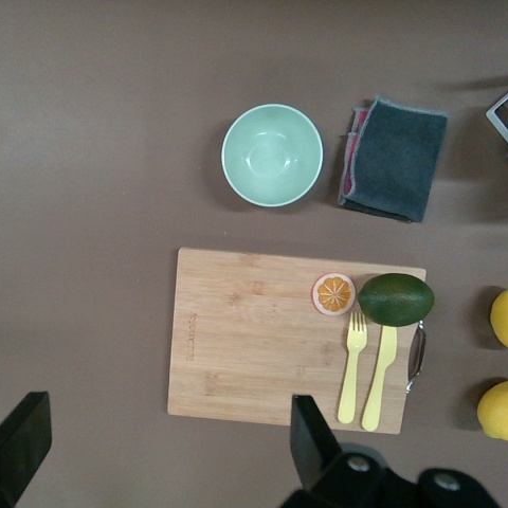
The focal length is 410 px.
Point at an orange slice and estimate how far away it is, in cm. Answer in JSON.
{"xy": [333, 291], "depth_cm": 54.5}
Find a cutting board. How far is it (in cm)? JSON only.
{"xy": [252, 343], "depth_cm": 56.3}
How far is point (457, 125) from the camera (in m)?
0.527
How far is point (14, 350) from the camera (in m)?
0.593
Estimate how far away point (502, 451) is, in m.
0.578
